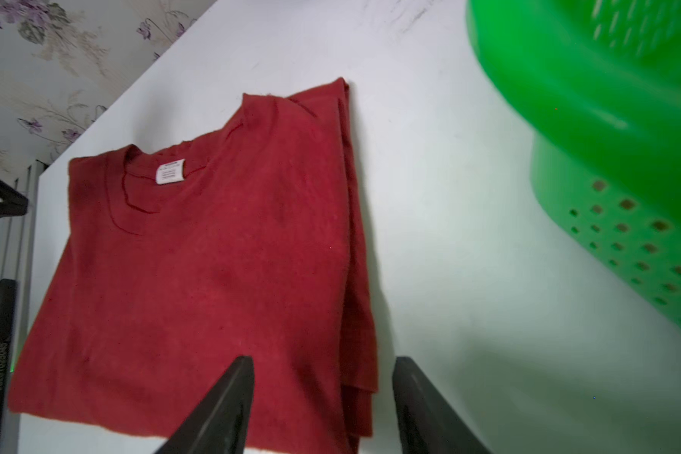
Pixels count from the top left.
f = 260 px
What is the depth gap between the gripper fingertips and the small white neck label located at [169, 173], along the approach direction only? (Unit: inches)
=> For the fingertips to be even with the small white neck label located at [169, 173], the arm must advance 6.1 in.
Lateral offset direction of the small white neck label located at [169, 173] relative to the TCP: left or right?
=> To reach the small white neck label located at [169, 173], the hand has to go left.
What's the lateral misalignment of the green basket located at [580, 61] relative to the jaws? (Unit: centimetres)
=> Relative to the jaws, the side-to-side position of the green basket located at [580, 61] is 5.2 cm right.
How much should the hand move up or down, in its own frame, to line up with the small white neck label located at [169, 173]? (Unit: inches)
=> The gripper's vertical error to the small white neck label located at [169, 173], expressed in its own frame, is 1.0 in up.
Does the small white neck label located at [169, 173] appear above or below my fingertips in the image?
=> In the image, the small white neck label located at [169, 173] is above the fingertips.
